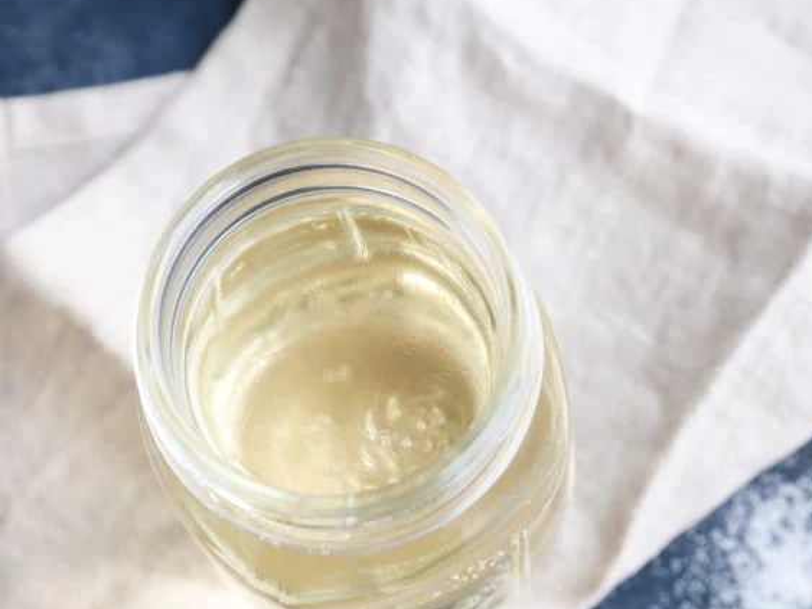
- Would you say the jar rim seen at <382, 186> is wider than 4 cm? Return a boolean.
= True
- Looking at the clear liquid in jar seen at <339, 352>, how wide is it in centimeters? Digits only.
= 6.4
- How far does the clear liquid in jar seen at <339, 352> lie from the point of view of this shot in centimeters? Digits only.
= 51.5
